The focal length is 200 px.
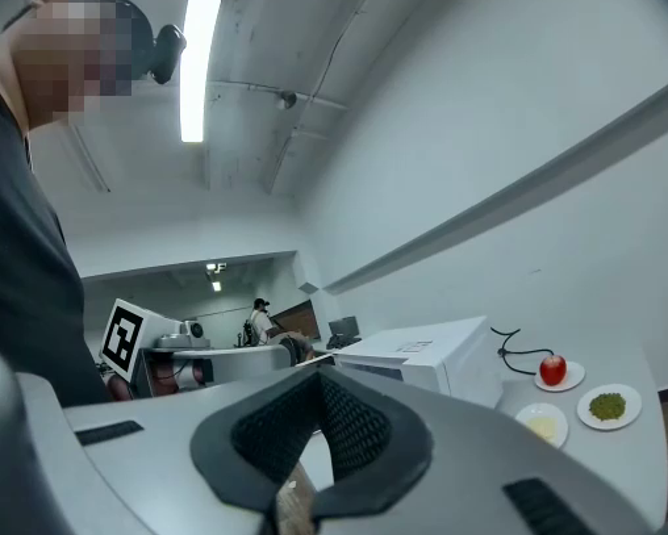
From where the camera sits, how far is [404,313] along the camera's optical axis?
1.862 metres

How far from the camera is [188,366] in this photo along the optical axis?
0.132 m

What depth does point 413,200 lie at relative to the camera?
143.6cm

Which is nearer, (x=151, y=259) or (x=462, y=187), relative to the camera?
(x=462, y=187)

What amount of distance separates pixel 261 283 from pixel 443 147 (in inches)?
206.94

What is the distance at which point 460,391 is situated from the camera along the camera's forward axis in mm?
323

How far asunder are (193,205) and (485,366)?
128.50 inches

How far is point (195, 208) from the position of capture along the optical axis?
2.376 meters

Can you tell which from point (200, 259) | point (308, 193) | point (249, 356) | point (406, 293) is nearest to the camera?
point (249, 356)

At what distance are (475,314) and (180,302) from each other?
20.128 ft

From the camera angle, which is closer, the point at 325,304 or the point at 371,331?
the point at 371,331

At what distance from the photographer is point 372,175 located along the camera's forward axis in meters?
1.731

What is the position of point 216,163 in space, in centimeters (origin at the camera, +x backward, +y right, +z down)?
(-219.5, -152.5, -137.7)

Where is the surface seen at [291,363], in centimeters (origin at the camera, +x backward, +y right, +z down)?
(-16.0, -3.7, 8.4)

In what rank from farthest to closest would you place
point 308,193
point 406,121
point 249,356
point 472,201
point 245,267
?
point 245,267 → point 308,193 → point 406,121 → point 472,201 → point 249,356

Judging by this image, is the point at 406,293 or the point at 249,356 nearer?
the point at 249,356

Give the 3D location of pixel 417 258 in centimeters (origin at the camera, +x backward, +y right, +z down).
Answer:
(-166.1, 72.5, -8.2)

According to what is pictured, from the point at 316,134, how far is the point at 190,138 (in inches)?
53.30

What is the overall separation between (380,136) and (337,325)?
2.222m

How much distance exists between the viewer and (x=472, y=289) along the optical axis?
1276mm

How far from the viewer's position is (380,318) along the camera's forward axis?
215.8 centimetres

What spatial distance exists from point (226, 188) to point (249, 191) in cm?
34.6

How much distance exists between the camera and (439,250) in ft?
4.819
